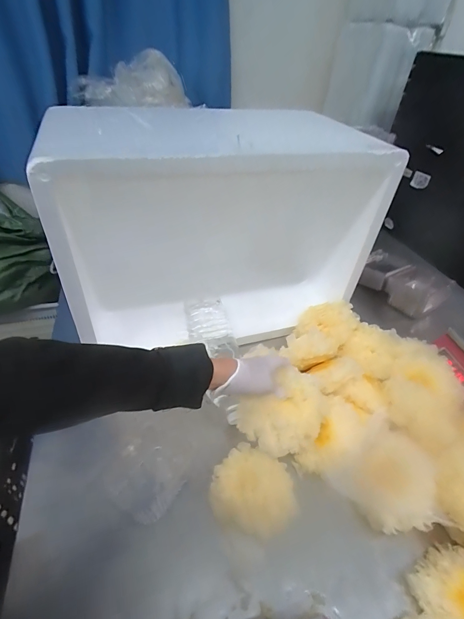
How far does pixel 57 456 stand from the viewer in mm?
503

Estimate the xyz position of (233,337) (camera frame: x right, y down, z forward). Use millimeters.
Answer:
(3, 61, 704)

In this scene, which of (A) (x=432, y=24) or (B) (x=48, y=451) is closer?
(B) (x=48, y=451)

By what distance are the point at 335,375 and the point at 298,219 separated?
391 millimetres

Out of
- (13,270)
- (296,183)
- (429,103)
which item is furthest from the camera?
(13,270)

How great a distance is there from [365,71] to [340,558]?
5.373 feet

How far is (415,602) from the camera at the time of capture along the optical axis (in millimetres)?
415

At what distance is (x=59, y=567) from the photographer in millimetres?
429

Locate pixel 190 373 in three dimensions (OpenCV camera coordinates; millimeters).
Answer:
(-53, 82, 420)

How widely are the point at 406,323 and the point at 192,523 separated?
697 millimetres

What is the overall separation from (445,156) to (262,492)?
1.16m

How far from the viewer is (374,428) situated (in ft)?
1.78

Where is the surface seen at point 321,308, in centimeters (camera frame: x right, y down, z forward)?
(20.0, -0.2, 72.5)

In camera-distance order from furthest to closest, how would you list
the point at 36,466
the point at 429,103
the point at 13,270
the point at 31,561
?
the point at 13,270, the point at 429,103, the point at 36,466, the point at 31,561

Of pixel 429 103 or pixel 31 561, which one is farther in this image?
pixel 429 103

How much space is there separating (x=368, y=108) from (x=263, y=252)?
3.197 feet

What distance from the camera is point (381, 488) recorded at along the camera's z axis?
0.47 metres

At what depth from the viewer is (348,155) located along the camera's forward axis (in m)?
0.53

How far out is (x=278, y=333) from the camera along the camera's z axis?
0.75 meters

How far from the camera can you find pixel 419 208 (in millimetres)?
1157

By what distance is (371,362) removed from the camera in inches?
25.34

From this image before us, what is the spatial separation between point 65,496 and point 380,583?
45.1cm

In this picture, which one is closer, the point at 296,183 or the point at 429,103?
the point at 296,183
